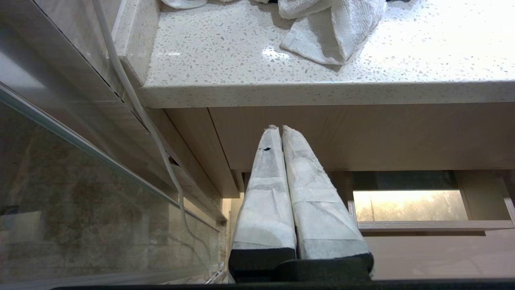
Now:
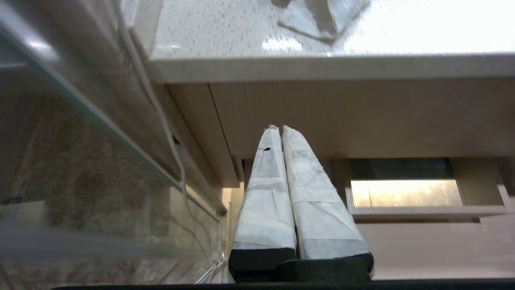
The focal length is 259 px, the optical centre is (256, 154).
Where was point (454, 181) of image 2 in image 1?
[458, 191]
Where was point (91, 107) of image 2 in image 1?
[82, 139]
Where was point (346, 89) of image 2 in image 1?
[351, 110]
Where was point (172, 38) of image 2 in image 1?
[168, 62]
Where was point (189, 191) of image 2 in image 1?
[187, 206]
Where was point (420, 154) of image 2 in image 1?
[425, 168]
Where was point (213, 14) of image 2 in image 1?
[211, 36]
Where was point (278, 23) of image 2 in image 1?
[280, 47]
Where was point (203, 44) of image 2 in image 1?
[201, 70]
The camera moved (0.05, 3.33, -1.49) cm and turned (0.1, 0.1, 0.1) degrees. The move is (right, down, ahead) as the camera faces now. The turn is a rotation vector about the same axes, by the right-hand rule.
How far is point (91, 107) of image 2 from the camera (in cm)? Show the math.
In image 1: (82, 139)
Lens distortion: small
With the camera's turn undone = (82, 139) rotated by (-0.1, -0.1, -0.1) degrees = (81, 140)
Parallax in y = 140 − 107 = 33 px
Pixels from centre = 140 − 154 = -14 px
Depth = (focal length × move down − pixels from centre × move ahead) ÷ parallax = (259 × 3.33 − (-14) × (-1.49)) ÷ 33 = (862.47 − 20.86) ÷ 33 = 841.61 ÷ 33 = 25.5 cm
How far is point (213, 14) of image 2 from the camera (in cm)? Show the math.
In image 1: (211, 36)
Lens distortion: small
With the camera's turn undone = (211, 36) rotated by (-0.1, -0.1, -0.1) degrees = (210, 37)
Parallax in y = 37 − 14 = 23 px
Pixels from centre = 37 − 154 = -117 px
Depth = (focal length × move down − pixels from centre × move ahead) ÷ parallax = (259 × 3.33 − (-117) × (-1.49)) ÷ 23 = (862.47 − 174.33) ÷ 23 = 688.14 ÷ 23 = 29.9 cm
